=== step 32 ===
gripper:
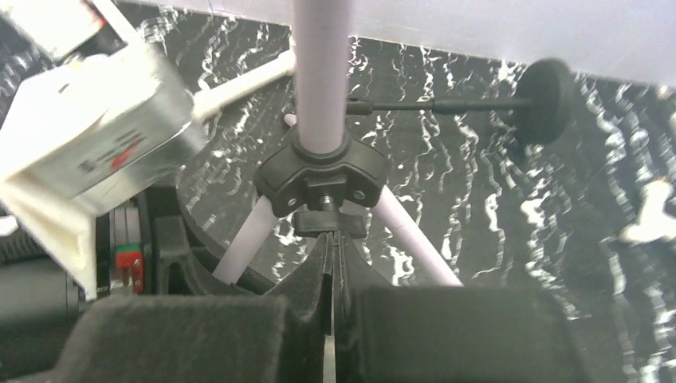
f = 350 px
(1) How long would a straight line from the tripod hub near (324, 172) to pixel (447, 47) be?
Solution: 53.0 cm
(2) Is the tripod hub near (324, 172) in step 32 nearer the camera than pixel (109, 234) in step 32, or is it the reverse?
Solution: Pixel (109, 234) in step 32
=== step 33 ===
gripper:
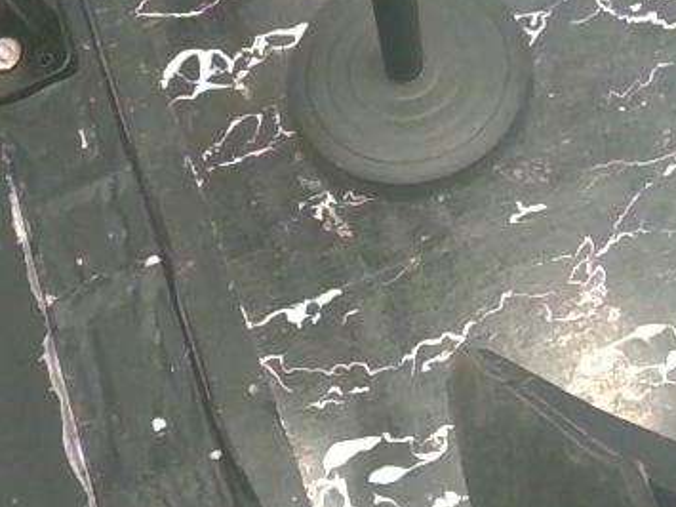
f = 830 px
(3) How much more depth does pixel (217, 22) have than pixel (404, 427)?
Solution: 5.9 cm
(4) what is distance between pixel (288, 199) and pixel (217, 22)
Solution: 10.3 cm
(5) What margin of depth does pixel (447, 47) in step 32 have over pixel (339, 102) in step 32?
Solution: 45.1 cm
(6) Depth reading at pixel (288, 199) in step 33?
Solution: 38.6 cm
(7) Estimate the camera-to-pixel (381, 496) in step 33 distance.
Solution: 34.9 cm
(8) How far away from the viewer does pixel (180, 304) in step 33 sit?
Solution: 38.3 cm
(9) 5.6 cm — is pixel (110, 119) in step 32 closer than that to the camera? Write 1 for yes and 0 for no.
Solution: 0
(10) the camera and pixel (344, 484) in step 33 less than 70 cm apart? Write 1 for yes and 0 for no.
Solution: 1
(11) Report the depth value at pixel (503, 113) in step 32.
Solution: 51.4 cm
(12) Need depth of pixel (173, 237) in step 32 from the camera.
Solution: 12.7 cm
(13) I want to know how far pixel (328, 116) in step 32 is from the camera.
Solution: 13.2 cm
